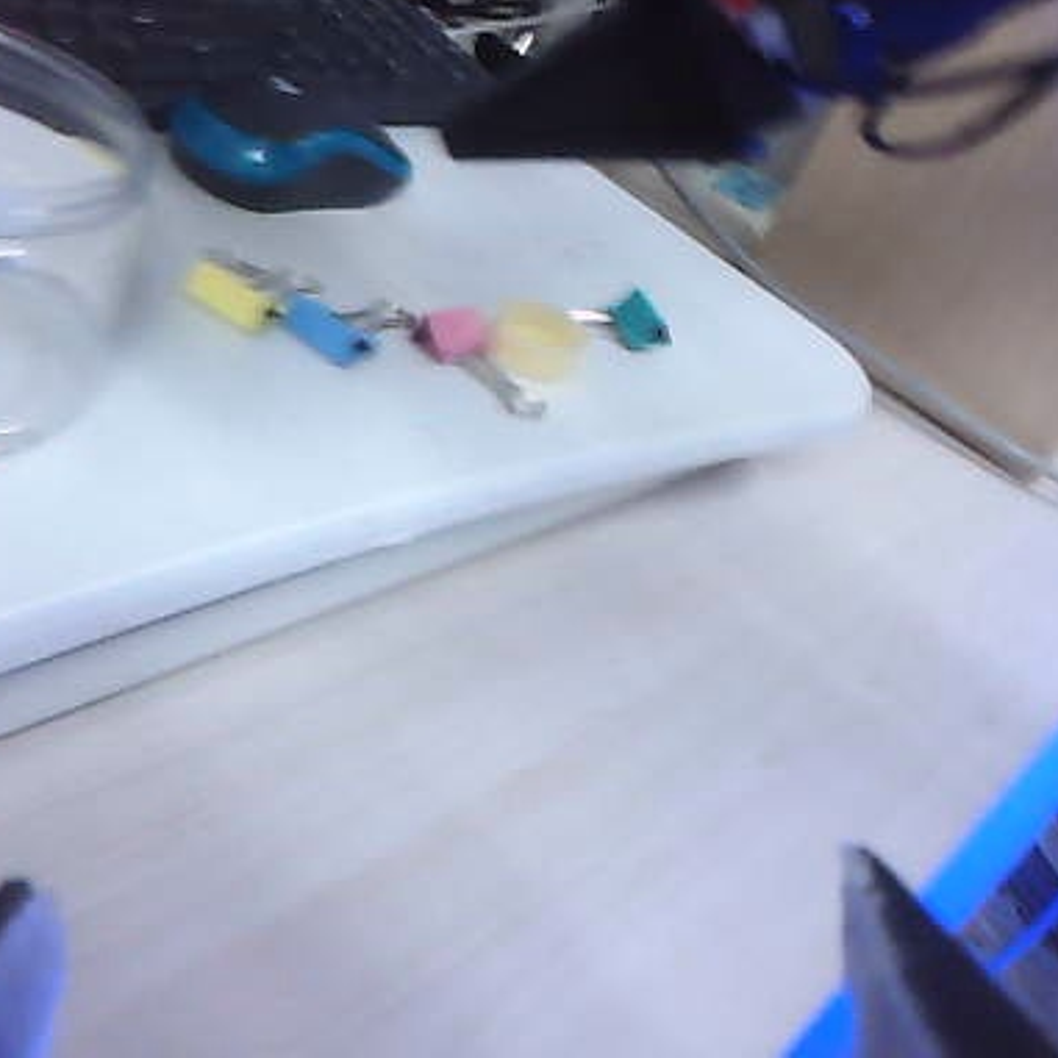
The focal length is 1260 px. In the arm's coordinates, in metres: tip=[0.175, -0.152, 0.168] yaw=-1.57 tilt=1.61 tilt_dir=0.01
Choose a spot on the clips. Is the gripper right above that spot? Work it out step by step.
Clips: at (229, 298)
Where the gripper would land: below the picture
Gap right in the picture: about -0.064 m
Gap up in the picture: about 0.278 m
Picture right, in the arm's axes = (cos(yaw), sin(yaw)) = (cos(-1.57), sin(-1.57)) = (0.001, -1.000)
Picture up, in the arm's axes = (-sin(yaw), cos(yaw)) = (1.000, 0.001)
Move = gap right * picture right + gap up * picture up = -0.064 * (0.001, -1.000) + 0.278 * (1.000, 0.001) = (0.278, 0.064) m
Target = tip + move = (0.175, -0.152) + (0.278, 0.064) = (0.453, -0.088) m
Distance to move = sqrt(0.278^2 + 0.064^2) = 0.285 m
Lined up (within 0.02 m)? 0.285 >= 0.02, so no
